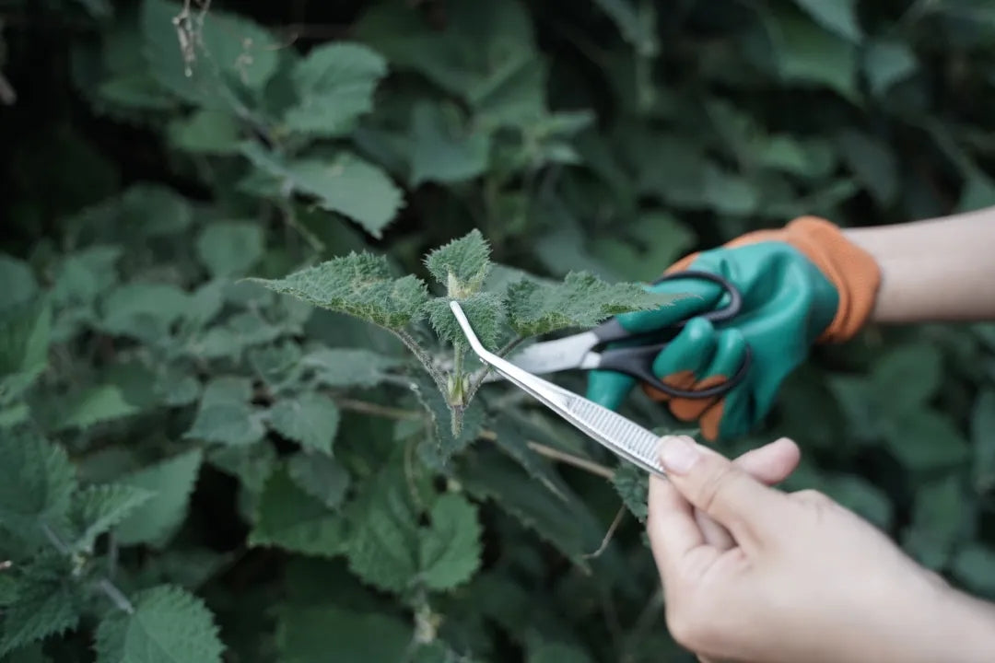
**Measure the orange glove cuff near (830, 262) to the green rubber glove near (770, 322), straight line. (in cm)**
7 cm

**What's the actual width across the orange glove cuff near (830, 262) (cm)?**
9 cm

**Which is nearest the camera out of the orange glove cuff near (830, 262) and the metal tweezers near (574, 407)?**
the metal tweezers

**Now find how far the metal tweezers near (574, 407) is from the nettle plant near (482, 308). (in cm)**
7 cm

